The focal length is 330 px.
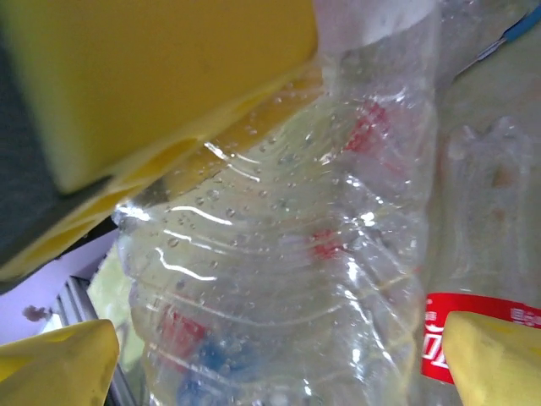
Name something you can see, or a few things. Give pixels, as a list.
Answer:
- ribbed bottle (287, 254)

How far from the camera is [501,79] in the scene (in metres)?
0.270

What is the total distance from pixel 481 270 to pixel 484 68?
189 millimetres

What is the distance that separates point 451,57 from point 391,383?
0.949ft

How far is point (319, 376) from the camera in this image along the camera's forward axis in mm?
257

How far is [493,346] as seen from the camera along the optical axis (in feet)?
0.234

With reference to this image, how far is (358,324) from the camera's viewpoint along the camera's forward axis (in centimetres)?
25.4

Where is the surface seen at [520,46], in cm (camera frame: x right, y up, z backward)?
(20.7, 13.2, -27.2)

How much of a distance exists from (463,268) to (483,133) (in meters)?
0.132

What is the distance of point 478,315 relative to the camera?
0.277 feet

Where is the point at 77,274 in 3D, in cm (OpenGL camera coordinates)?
(-38.8, -14.1, -64.8)

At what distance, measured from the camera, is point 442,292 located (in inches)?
7.30

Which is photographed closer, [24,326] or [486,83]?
[486,83]

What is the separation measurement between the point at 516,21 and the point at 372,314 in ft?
0.911

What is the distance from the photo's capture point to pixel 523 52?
268 mm

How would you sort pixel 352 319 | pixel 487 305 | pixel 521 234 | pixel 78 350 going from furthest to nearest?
pixel 352 319 → pixel 521 234 → pixel 487 305 → pixel 78 350

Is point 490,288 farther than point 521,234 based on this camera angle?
No

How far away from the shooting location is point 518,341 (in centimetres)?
7.0
